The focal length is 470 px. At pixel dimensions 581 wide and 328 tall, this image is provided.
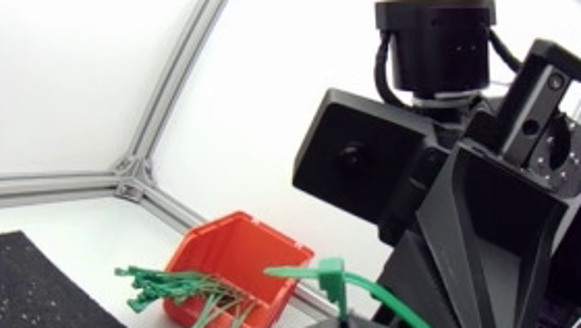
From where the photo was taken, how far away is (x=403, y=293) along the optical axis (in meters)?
0.155

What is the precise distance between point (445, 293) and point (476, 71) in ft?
0.469

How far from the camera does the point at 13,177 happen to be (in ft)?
2.131

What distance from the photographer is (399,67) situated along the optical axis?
9.70 inches

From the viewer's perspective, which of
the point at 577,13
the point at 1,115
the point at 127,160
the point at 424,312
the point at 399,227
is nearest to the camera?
the point at 424,312

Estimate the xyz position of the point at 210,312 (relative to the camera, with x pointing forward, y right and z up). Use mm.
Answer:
(522, -95, -170)

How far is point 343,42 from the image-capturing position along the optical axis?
82.4 centimetres

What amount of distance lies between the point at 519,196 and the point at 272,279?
1.991 feet

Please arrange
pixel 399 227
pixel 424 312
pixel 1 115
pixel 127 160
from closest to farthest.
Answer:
pixel 424 312 < pixel 399 227 < pixel 1 115 < pixel 127 160

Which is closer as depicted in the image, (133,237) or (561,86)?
(561,86)

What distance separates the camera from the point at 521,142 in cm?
15.6

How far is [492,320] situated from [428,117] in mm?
136

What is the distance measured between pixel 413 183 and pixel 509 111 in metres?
0.047

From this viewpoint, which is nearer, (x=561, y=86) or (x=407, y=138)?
(x=561, y=86)

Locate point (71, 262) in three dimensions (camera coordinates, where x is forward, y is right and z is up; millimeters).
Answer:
(593, -306, -130)

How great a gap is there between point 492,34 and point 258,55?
67.1cm

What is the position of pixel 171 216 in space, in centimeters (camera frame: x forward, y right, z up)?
(89.6, -23.4, -10.0)

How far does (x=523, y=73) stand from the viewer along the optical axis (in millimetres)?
160

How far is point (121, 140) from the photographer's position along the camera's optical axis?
0.899 metres

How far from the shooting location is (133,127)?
915mm

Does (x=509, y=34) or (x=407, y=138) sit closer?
(x=407, y=138)

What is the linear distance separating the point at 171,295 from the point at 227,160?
42.6 cm

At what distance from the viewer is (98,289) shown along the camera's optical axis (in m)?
0.566
